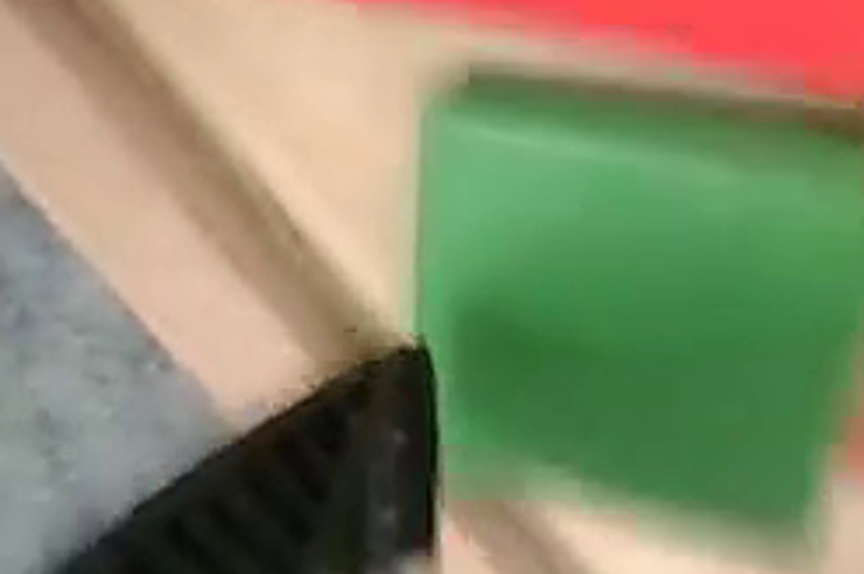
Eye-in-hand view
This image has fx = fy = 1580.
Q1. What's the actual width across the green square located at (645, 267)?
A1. roughly 1.4 in

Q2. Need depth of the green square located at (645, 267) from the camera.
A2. roughly 5.1 in

